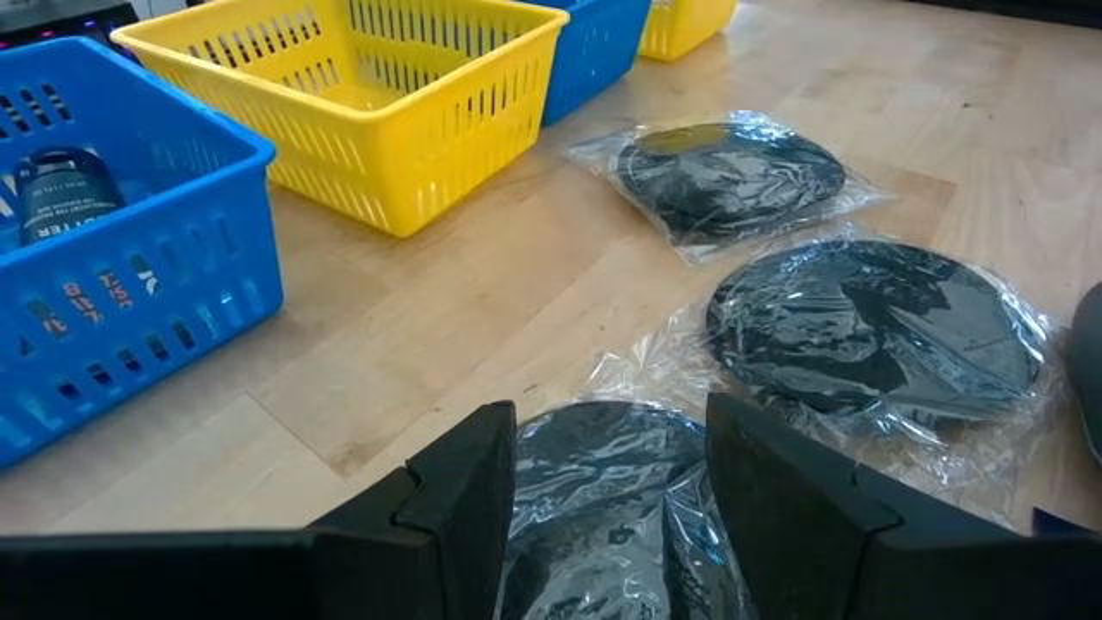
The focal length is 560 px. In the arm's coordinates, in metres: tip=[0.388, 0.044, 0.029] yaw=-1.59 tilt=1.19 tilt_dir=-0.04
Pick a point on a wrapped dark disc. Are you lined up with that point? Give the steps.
Wrapped dark disc: pixel (601, 491)
Spot straight below the gripper: (594, 494)
Gap right in the picture: about 0.002 m
Gap up in the picture: about 0.001 m
Picture right, in the arm's axes = (cos(yaw), sin(yaw)) = (cos(-1.59), sin(-1.59)) = (-0.019, -1.000)
Picture up, in the arm's axes = (-sin(yaw), cos(yaw)) = (1.000, -0.019)
Move = gap right * picture right + gap up * picture up = 0.002 * (-0.019, -1.000) + 0.001 * (1.000, -0.019) = (0.001, -0.002) m
New position = tip + move = (0.388, 0.044) + (0.001, -0.002) = (0.389, 0.042) m
Length of the move = sqrt(0.001^2 + (-0.002)^2) = 0.002 m
Lined up (within 0.02 m)? 0.002 < 0.02, so yes
